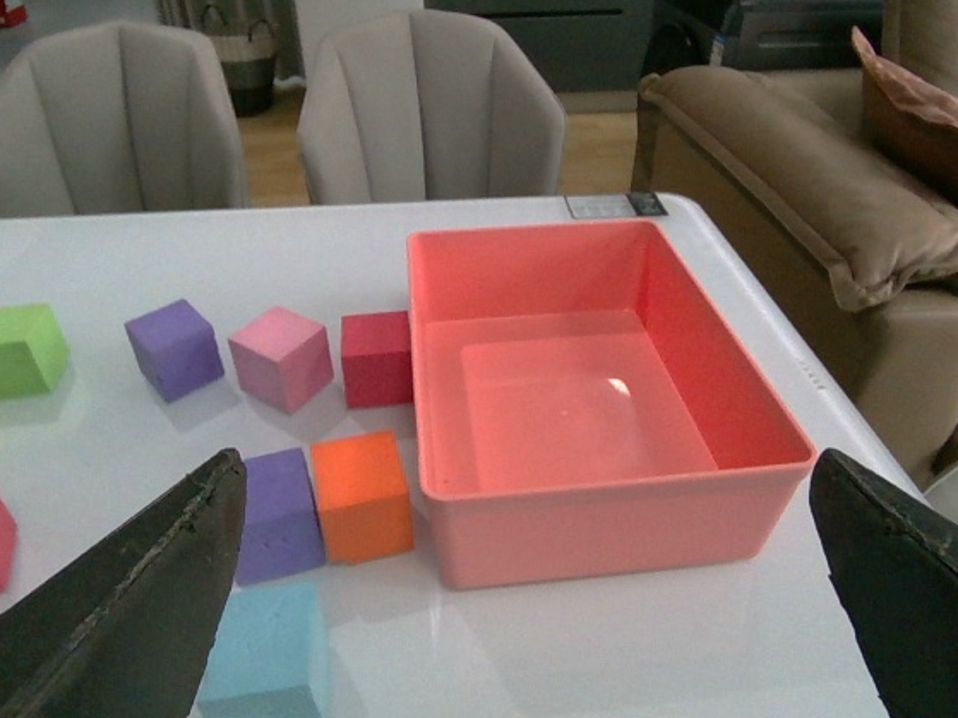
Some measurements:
Projected onto the approach axis, the distance from the fingertips to the blue block at [268, 670] comes to 13 cm.
To point straight at the blue block at [268, 670], the robot's hand shifts in its camera picture down.
In the photo, the blue block at [268, 670] is found to the left of the gripper.
